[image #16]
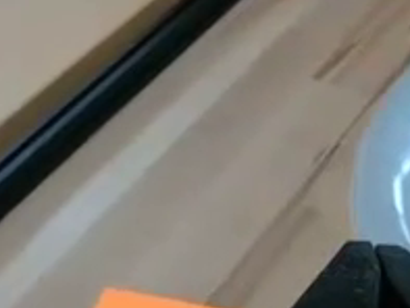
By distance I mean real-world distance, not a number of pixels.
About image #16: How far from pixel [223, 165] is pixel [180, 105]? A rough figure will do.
61 mm
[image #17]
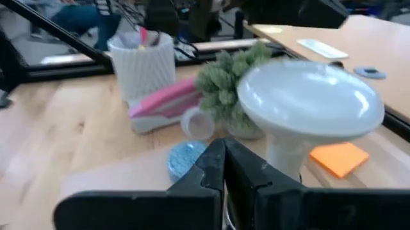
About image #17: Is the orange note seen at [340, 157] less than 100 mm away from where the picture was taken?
nope
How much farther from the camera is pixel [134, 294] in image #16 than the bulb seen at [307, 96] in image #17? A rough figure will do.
182 mm
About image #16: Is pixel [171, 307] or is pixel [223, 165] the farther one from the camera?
pixel [223, 165]
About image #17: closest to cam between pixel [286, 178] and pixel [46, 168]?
pixel [286, 178]
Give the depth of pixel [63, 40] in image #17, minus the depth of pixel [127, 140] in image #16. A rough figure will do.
84 mm
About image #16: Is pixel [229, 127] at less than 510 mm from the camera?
yep
